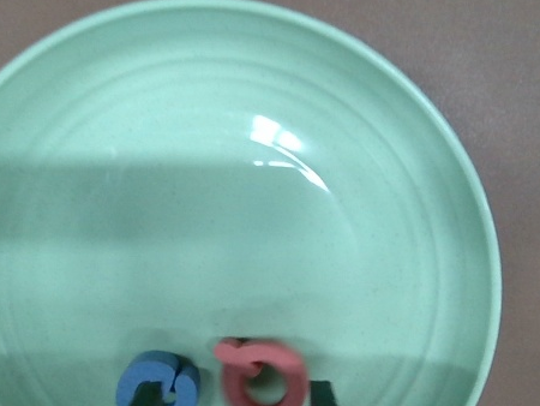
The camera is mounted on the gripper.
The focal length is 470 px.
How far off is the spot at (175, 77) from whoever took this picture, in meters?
Approx. 0.161 meters
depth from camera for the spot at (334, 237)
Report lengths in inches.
Approx. 6.7 inches
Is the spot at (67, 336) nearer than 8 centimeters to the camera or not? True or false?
False
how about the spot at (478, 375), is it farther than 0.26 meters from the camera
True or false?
False
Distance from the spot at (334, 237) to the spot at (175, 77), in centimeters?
Approx. 7.9 centimeters
